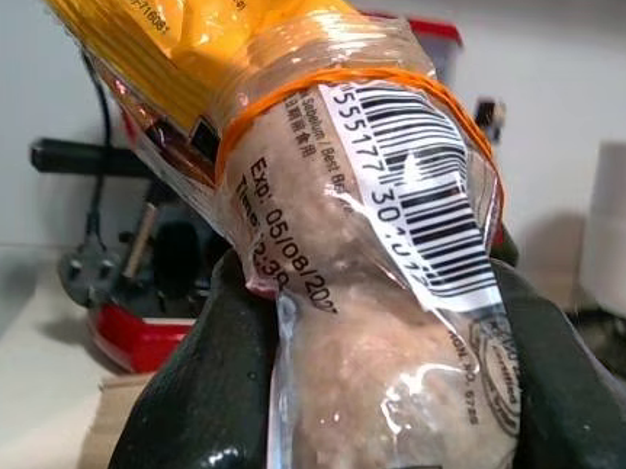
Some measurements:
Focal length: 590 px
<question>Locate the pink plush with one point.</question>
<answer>The camera can't see the pink plush from here.</answer>
